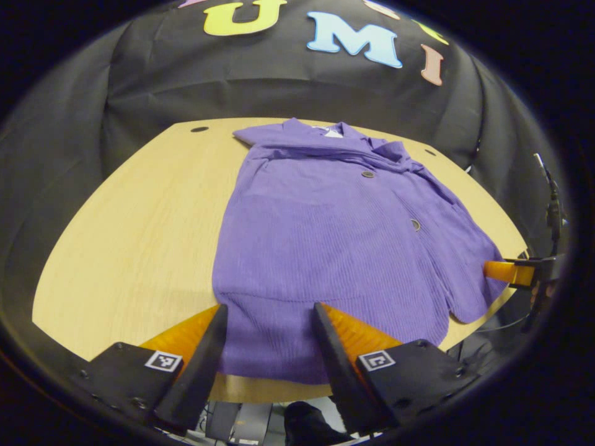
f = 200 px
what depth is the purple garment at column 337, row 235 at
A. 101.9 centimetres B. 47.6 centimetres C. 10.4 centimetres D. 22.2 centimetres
D
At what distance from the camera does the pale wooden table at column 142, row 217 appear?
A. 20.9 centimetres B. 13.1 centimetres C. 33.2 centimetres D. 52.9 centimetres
A
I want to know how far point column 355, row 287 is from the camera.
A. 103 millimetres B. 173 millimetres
B
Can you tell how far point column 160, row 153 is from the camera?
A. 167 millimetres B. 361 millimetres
B
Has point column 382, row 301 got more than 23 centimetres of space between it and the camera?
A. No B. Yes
A
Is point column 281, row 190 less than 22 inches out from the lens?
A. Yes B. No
A
